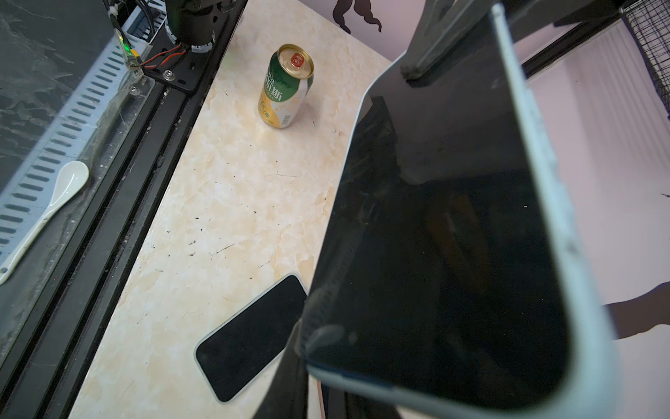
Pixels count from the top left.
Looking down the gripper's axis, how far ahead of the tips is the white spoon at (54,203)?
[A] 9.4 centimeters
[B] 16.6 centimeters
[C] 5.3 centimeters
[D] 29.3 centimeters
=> B
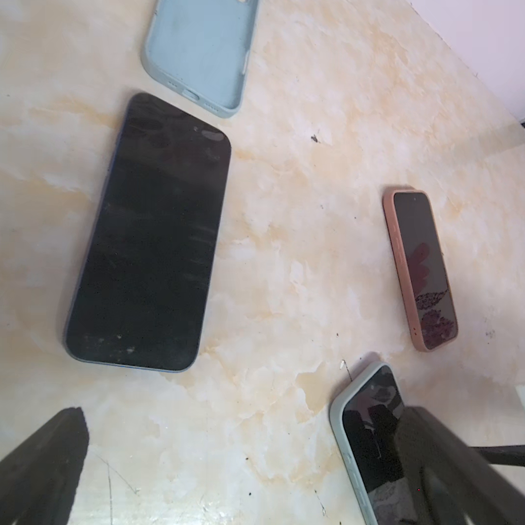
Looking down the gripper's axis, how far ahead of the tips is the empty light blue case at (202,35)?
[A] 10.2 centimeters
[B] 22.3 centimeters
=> B
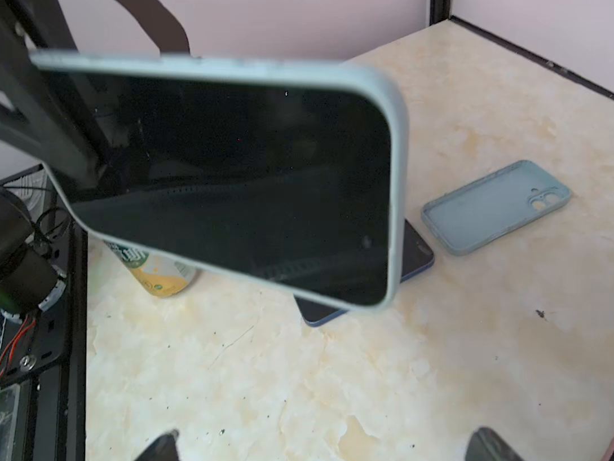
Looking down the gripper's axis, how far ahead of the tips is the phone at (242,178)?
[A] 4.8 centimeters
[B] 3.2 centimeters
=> A
